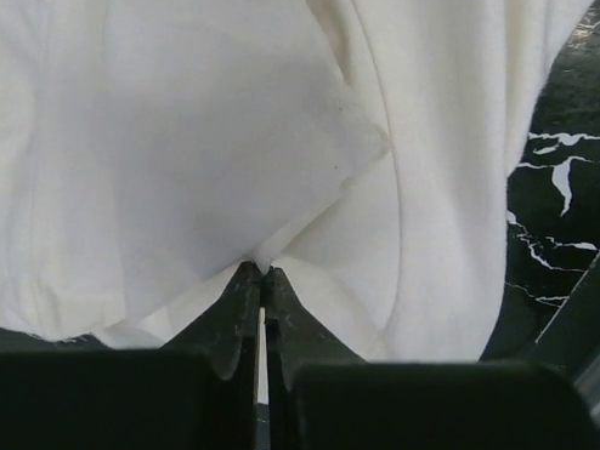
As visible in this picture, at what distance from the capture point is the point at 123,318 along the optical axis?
0.714ft

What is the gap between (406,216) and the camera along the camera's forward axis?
6.38 inches

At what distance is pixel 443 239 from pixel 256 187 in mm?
66

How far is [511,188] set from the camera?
17.0 centimetres

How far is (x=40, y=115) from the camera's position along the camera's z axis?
0.164 meters

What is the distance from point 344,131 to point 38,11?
102mm

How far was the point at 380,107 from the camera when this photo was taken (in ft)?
0.464

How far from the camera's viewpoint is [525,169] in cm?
16.4

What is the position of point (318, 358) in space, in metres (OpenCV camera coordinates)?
(0.003, 0.022, 0.078)

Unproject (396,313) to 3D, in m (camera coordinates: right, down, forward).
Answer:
(0.037, 0.034, 0.185)

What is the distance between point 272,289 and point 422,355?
0.349ft

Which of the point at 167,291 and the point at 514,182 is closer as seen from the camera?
the point at 514,182

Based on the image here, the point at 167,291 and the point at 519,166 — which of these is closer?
the point at 519,166

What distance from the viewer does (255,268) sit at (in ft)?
0.443

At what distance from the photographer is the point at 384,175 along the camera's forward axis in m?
0.154

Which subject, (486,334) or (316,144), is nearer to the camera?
(316,144)

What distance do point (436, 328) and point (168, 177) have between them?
0.117m

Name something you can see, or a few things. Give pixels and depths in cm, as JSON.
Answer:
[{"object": "cream t-shirt", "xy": [198, 124], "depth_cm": 14.5}]
